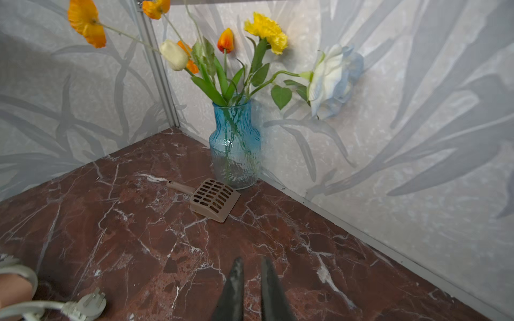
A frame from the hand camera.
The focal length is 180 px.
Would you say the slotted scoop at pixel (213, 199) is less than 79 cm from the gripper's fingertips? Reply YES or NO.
YES.

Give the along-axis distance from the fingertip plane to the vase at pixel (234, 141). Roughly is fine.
32 cm.

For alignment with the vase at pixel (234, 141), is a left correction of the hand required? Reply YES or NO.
YES.

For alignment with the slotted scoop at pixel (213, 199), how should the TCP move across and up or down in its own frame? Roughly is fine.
9 cm to the left, 16 cm down.

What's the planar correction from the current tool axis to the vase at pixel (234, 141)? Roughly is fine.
4 cm to the left, 5 cm down.

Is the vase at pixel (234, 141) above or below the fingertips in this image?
Above.

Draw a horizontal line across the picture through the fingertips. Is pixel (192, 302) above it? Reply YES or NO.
NO.

